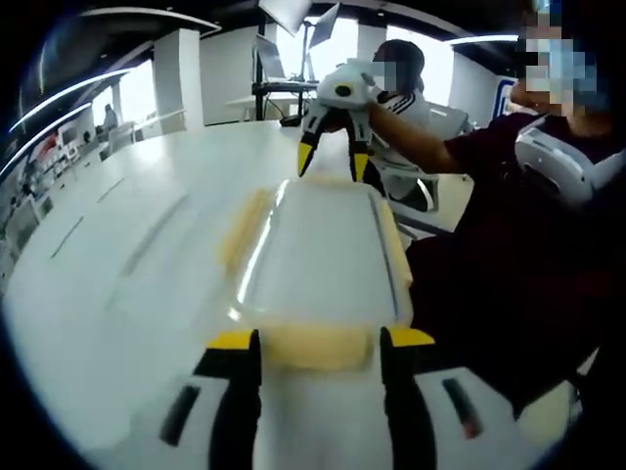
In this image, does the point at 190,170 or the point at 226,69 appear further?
the point at 226,69

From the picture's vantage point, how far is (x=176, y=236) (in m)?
0.19

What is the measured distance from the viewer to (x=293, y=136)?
0.48 m

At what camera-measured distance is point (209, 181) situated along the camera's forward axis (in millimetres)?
287

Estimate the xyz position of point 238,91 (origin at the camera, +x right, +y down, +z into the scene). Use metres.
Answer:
(-1.729, -3.122, 3.474)

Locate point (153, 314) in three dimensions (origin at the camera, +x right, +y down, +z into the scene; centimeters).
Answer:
(-13.6, 6.6, 12.0)

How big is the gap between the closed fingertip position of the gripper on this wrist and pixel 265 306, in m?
0.04

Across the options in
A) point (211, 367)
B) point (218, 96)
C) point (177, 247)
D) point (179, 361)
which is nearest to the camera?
point (211, 367)

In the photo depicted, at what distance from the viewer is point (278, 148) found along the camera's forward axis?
1.312 ft

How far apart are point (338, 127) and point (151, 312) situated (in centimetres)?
36.5

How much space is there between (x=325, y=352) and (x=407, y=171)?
83.7 cm

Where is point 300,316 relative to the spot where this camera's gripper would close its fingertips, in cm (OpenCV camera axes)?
(-0.9, 0.7, 1.1)

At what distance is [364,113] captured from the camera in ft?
0.91

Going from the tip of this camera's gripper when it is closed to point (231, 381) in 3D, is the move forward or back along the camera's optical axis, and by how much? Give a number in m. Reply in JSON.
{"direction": "back", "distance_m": 0.067}

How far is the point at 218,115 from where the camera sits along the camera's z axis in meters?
3.76

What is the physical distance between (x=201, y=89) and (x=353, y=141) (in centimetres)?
512.5

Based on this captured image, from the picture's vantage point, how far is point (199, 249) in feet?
0.59

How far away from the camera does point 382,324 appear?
13.1 centimetres

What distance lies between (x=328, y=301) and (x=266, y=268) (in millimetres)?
58

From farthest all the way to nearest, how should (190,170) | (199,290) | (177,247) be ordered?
(190,170)
(177,247)
(199,290)

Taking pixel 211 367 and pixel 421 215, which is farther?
pixel 421 215

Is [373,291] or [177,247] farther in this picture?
[177,247]

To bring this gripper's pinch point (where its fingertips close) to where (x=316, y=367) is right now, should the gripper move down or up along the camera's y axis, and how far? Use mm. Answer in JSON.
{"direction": "down", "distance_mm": 32}

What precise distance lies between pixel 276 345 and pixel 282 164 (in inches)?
11.43

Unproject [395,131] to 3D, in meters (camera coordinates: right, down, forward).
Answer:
(0.148, -0.193, 0.334)

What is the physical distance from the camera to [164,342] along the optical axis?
0.347 feet

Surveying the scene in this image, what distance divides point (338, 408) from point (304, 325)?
0.06m
